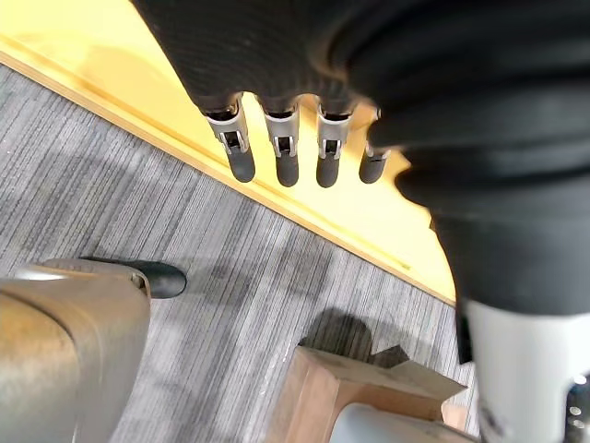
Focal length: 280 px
Prompt: How far away from the viewer does the spot at (241, 305) sit? I need it in mm. Number only.
Response: 568

Prompt: Quick one: depth of the spot at (252, 221)? I need it in mm. Number only.
Response: 583

Prompt: Need depth of the spot at (181, 382) from the camera. I need it in mm. Number only.
Response: 514

Prompt: how far is the spot at (252, 221) from the spot at (241, 305) in real life
I need it in mm. Number only.
Response: 175

Prompt: What's the camera's distance to the spot at (44, 129)? I need it in mm. Number only.
Response: 450

Prompt: Farther one, the spot at (84, 209) or the spot at (205, 54)?
Response: spot at (84, 209)

